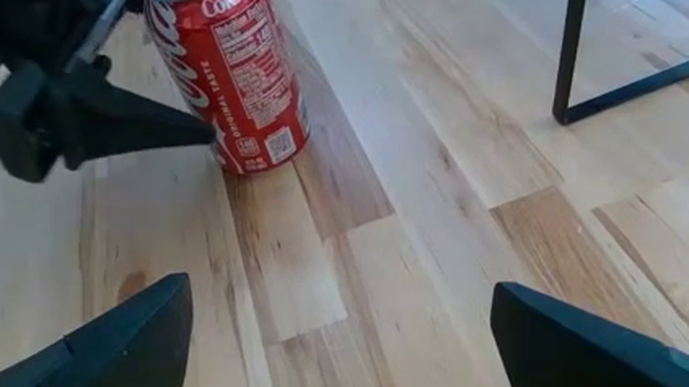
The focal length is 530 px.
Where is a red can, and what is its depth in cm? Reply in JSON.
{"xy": [217, 31], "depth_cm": 25.2}
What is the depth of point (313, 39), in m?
0.41
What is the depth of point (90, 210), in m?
0.35
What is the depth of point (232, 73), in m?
0.27
